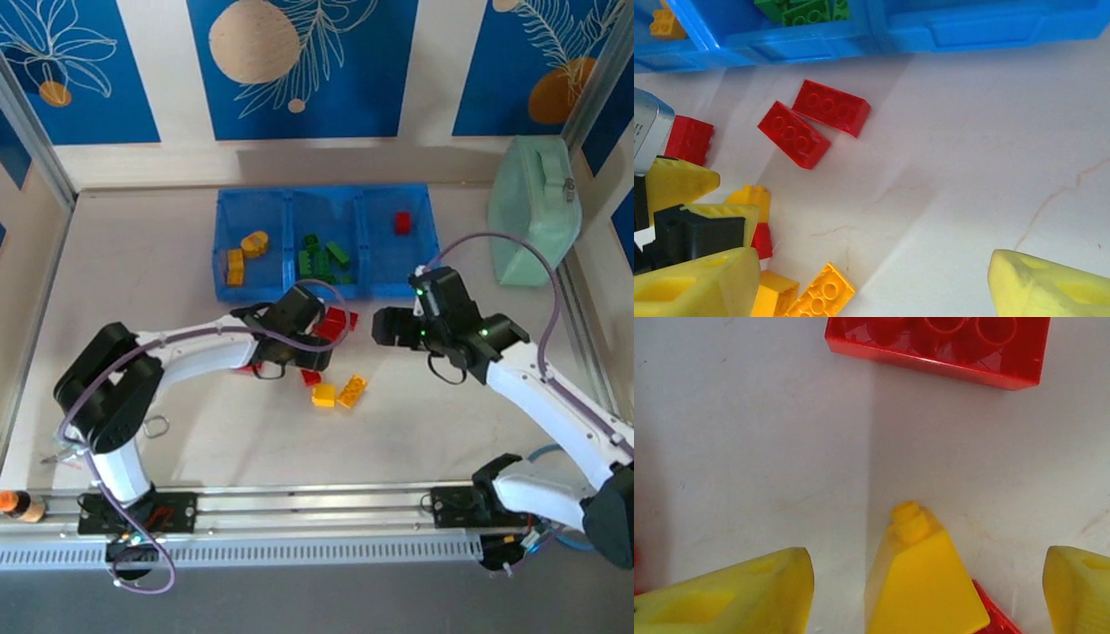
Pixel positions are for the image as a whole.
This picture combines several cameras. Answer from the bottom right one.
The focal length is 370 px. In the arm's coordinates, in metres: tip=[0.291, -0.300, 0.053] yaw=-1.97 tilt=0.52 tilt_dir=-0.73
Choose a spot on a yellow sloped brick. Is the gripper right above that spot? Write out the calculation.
Yellow sloped brick: at (921, 580)
Going straight down, the gripper lands at: (925, 561)
Offset right in the picture ~ -0.001 m
Offset up in the picture ~ -0.005 m
Picture right, in the arm's axes = (cos(yaw), sin(yaw)) = (cos(-1.97), sin(-1.97)) = (-0.389, -0.921)
Picture up, in the arm's axes = (-sin(yaw), cos(yaw)) = (0.921, -0.389)
Move = offset right * picture right + offset up * picture up = -0.001 * (-0.389, -0.921) + (-0.005) * (0.921, -0.389) = (-0.004, 0.003) m
New position = tip + move = (0.291, -0.300) + (-0.004, 0.003) = (0.287, -0.297) m
Distance to move = sqrt((-0.004)**2 + 0.003**2) = 0.005 m
Lined up (within 0.02 m)? 0.005 < 0.02, so yes
